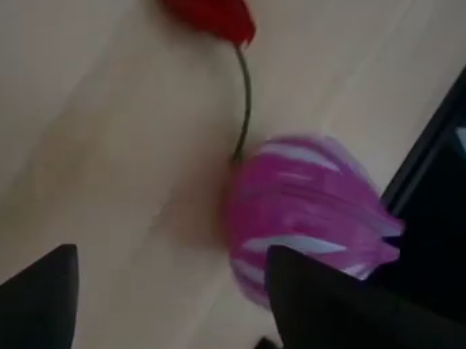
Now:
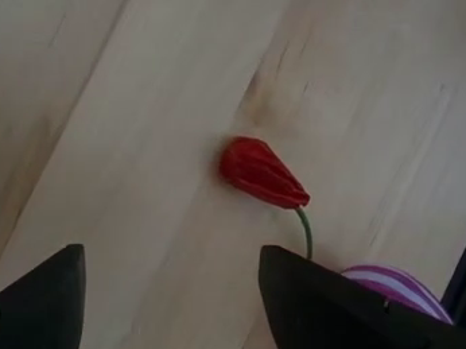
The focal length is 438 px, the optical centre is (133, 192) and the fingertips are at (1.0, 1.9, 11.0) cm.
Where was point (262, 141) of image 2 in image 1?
out of view
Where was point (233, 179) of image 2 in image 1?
[173, 4]
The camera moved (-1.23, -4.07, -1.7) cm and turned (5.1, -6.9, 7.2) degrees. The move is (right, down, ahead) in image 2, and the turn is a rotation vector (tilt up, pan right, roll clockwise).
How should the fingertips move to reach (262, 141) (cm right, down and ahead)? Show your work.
Same point in image 1: out of view, so can't triangulate
Depth ≈ 14.4 cm
Right of the camera = (x - centre x) × depth / focal length = (262 - 133) × 14.4 / 438 = 4.2 cm
Down from the camera = (y - centre y) × depth / focal length = (141 - 192) × 14.4 / 438 = -1.7 cm
From the fingertips = (right, down, depth) - fingertips = (4.2, -1.7, 14.4) - (1.0, 1.9, 11.0) = (3.2, -3.6, 3.4) cm
If I closed now, would that point be between the fingertips? no
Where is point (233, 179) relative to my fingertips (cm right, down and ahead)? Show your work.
Same point in image 1: (173, 4)
Lens distortion: small
Corrected for the turn = (173, 4) rotated by (-5.1, 6.9, -7.2) degrees = (203, 39)
Shift in y = 39 - 179 = -140 px
Pixels from centre = 39 - 192 = -153 px
Depth = (focal length × move down - pixels from centre × move ahead) / shift = (438 × (-4.07) - (-153) × (-1.7)) / (-140) = (-1782.66 - 260.1) / (-140) = -2042.76 / (-140) = 14.6 cm
Right of the camera = (x - centre x) × depth / focal length = (233 - 133) × 14.6 / 438 = 3.3 cm
Down from the camera = (y - centre y) × depth / focal length = (179 - 192) × 14.6 / 438 = -0.4 cm
From the fingertips = (right, down, depth) - fingertips = (3.3, -0.4, 14.6) - (1.0, 1.9, 11.0) = (2.3, -2.3, 3.6) cm
If I closed now, would that point be between the fingertips? no
